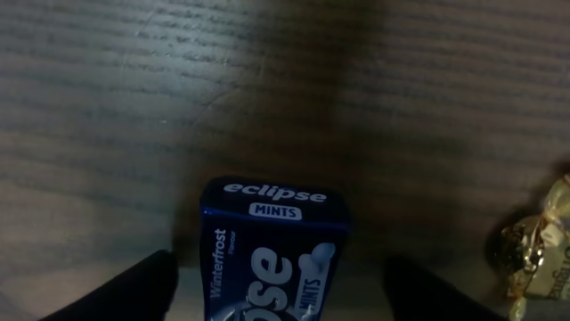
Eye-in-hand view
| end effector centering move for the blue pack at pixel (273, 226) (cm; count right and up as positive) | (-0.2, 2.6) |
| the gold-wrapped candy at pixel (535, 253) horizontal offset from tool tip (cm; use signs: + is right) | 7.6 |
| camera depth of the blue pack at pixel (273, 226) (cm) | 7.2 |
